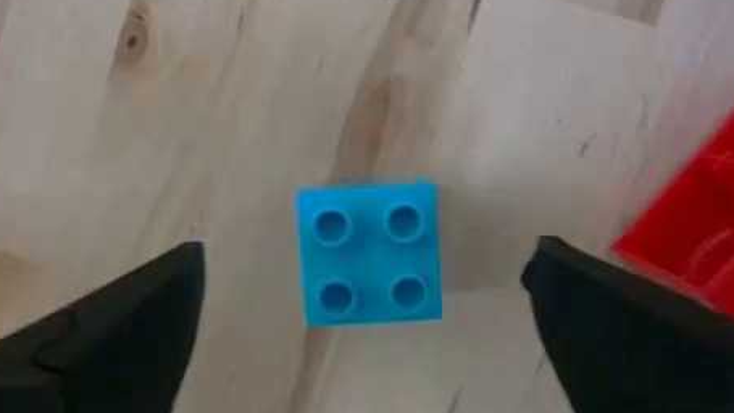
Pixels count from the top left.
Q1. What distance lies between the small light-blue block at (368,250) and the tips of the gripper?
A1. 0.9 cm

